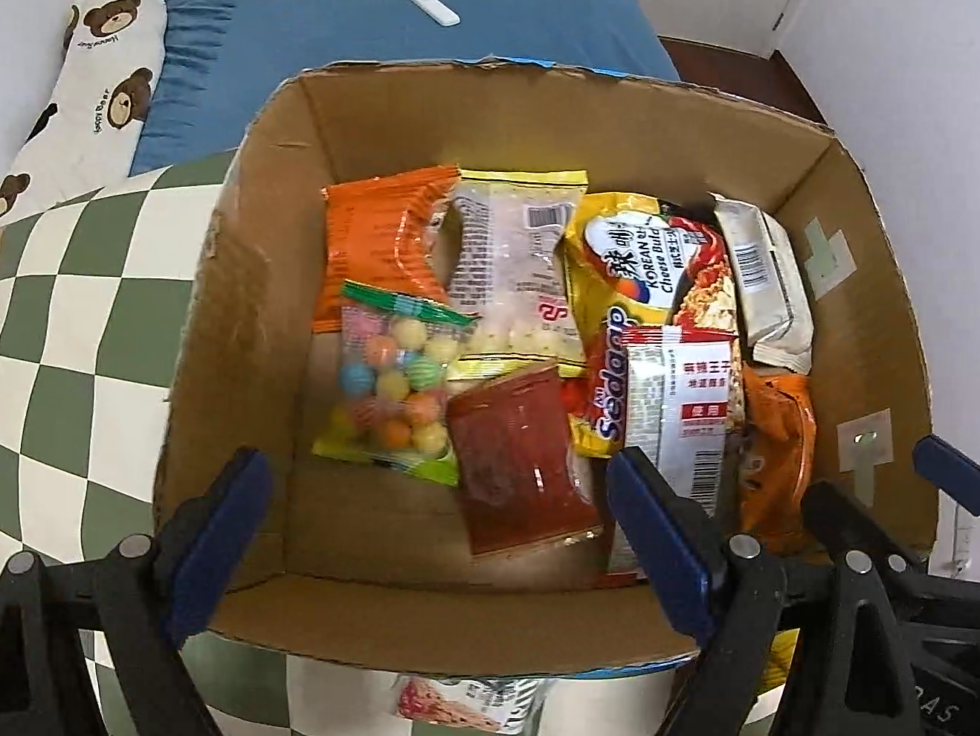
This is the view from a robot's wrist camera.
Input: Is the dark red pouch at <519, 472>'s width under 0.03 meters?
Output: no
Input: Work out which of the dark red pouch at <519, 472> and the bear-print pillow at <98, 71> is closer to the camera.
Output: The closer one is the dark red pouch.
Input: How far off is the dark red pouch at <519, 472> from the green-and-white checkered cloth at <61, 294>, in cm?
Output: Straight line: 34.4 centimeters.
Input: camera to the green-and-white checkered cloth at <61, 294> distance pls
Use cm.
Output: 26.5 centimeters, roughly.
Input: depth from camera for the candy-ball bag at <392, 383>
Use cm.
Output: Somewhere near 20.6 centimeters.
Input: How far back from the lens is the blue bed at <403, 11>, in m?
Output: 0.831 meters from the camera.
